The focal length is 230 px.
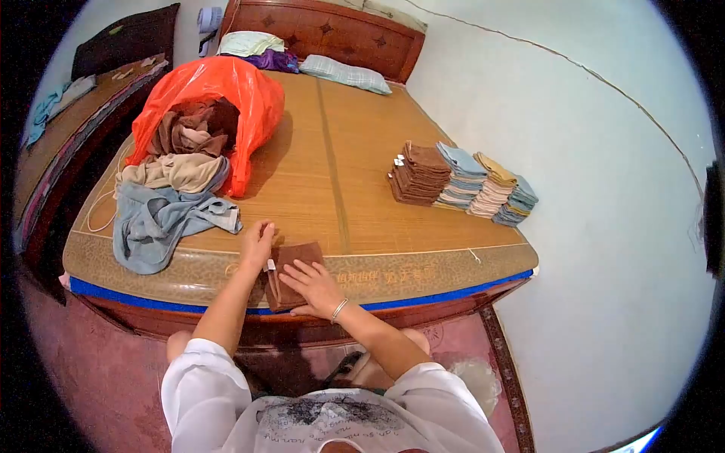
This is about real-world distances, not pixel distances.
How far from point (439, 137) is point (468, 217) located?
770mm

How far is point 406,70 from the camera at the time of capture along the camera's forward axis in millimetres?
1847

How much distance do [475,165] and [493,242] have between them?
0.301 meters

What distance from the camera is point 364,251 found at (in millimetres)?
601

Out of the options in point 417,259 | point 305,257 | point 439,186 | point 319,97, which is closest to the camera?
point 305,257

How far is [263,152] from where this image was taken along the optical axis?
2.275 feet

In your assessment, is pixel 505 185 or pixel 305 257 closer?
pixel 305 257

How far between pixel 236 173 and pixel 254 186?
10.5cm

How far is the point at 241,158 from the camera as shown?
483mm

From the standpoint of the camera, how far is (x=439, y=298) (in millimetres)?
613

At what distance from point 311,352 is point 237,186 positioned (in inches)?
25.50

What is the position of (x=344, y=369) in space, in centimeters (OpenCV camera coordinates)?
(-9.1, 55.7, 73.0)

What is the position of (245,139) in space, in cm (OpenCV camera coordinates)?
(-29.8, -19.5, 48.0)

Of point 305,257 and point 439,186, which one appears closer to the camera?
point 305,257

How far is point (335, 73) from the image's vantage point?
139.7 centimetres

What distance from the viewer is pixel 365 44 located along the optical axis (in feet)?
5.217

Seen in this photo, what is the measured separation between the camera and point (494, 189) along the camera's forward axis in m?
0.810

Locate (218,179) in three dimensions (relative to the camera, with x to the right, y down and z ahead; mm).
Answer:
(-384, -104, 497)

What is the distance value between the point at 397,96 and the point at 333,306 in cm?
173.1

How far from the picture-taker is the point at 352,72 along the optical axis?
4.745 ft

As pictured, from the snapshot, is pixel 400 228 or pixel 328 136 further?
pixel 328 136

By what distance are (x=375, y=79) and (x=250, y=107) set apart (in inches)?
52.83

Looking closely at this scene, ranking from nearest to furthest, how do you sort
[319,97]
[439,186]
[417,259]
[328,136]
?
[417,259] < [439,186] < [328,136] < [319,97]
